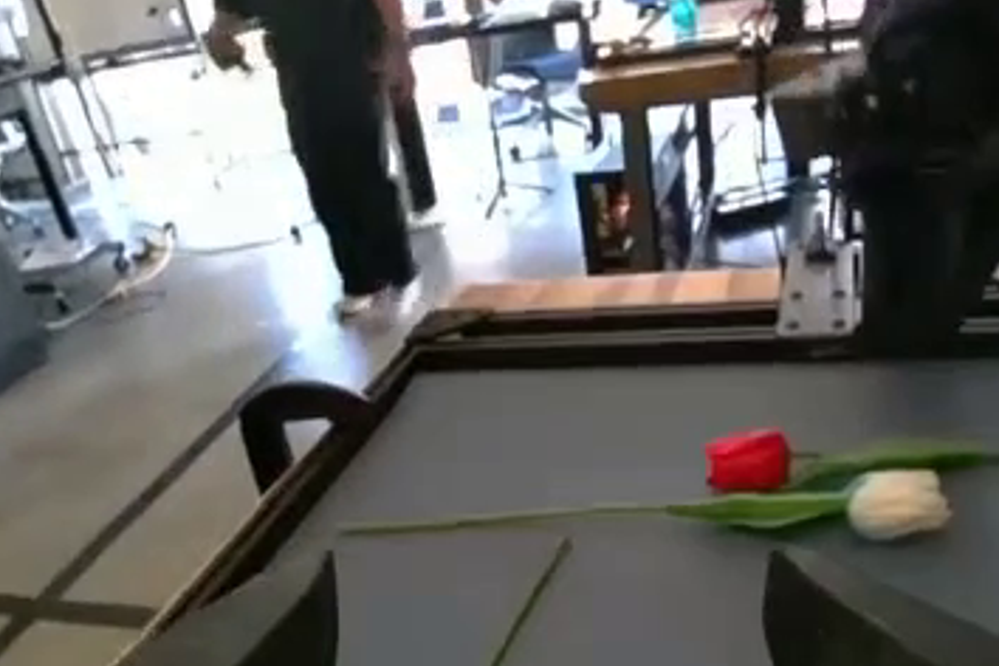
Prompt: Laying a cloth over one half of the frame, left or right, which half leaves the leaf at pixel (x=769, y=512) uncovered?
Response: Left

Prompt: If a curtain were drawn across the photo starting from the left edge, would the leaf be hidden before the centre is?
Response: No

